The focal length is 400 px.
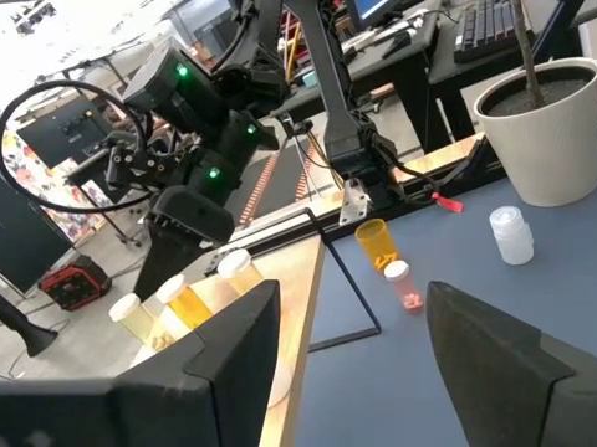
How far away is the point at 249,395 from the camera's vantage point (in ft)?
0.250

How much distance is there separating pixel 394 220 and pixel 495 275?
21.7 cm

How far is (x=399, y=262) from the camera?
44.3cm

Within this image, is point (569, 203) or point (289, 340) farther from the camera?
point (569, 203)

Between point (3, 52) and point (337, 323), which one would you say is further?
point (3, 52)

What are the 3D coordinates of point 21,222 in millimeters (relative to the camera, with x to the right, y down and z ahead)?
(-3108, -6, 4651)

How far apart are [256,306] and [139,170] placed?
31.6 cm

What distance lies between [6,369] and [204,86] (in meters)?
3.863

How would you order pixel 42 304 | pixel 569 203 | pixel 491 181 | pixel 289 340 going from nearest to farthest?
pixel 289 340 < pixel 569 203 < pixel 491 181 < pixel 42 304

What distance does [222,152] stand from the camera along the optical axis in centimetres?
39.4

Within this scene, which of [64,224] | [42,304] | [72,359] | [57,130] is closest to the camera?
[72,359]

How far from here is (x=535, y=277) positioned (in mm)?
407

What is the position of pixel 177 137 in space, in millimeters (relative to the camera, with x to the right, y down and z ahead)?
(-114, -81, 386)

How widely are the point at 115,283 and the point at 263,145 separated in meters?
3.669

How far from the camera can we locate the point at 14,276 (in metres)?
4.410

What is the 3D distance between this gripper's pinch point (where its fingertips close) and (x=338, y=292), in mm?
461

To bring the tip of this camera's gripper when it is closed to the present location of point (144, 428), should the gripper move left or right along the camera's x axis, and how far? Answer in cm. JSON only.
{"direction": "left", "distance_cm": 3.1}

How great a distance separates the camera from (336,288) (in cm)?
57.3

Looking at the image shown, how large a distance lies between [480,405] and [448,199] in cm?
56.7

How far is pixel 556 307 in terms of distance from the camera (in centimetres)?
36.8

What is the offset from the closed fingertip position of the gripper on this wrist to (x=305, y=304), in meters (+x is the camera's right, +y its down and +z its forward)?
(-0.010, 0.046, 0.217)

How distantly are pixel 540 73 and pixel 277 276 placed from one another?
1.326 ft

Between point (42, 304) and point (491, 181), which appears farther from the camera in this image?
point (42, 304)

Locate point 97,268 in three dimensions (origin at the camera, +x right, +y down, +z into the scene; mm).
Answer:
(-1762, 400, 3614)

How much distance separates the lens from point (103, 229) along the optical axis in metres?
5.305

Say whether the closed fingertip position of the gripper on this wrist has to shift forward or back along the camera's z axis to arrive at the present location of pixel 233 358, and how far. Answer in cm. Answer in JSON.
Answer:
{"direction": "back", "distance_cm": 4.2}

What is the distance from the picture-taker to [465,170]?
1.931ft
